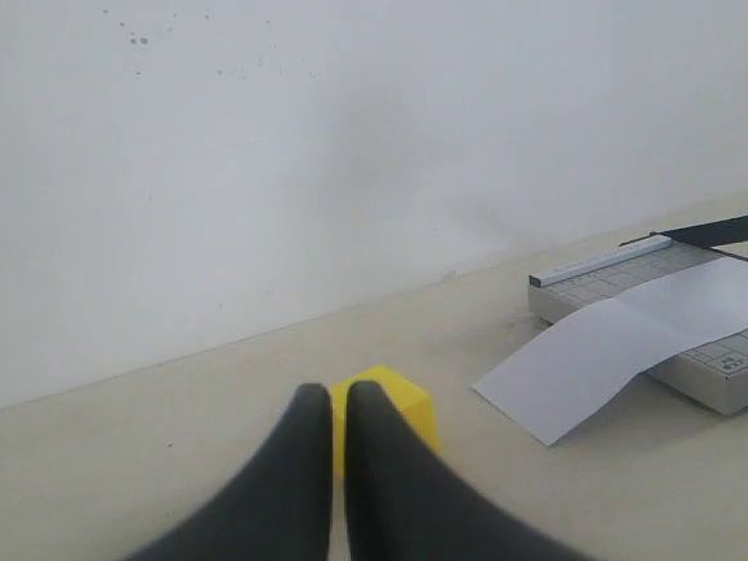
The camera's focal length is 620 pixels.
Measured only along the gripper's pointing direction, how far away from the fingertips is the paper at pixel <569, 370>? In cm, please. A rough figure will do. 34 cm
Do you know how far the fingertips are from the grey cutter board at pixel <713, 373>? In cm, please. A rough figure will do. 43 cm
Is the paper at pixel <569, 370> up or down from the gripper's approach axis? down
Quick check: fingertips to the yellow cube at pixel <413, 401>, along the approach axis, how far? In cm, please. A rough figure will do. 27 cm
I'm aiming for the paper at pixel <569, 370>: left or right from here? right
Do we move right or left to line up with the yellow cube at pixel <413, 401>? right
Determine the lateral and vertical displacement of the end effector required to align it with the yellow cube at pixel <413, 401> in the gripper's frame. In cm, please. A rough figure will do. right 6 cm, then down 16 cm
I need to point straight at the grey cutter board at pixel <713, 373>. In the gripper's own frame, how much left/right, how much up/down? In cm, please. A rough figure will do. right 28 cm, then down 15 cm
